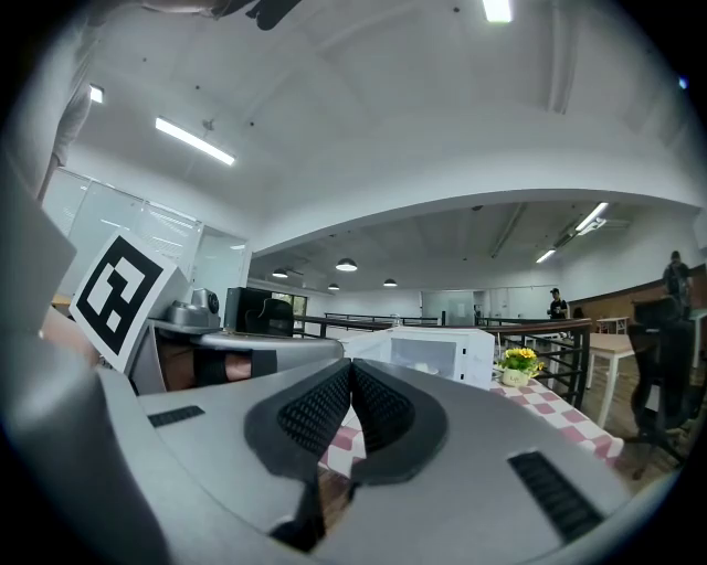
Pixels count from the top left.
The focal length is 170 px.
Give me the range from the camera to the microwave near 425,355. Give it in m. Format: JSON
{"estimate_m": 0.711}
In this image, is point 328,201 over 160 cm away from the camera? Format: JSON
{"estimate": true}
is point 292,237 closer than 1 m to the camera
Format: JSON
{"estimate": false}
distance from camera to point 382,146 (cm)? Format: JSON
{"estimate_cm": 193.8}
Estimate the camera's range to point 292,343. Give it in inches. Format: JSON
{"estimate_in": 4.1}
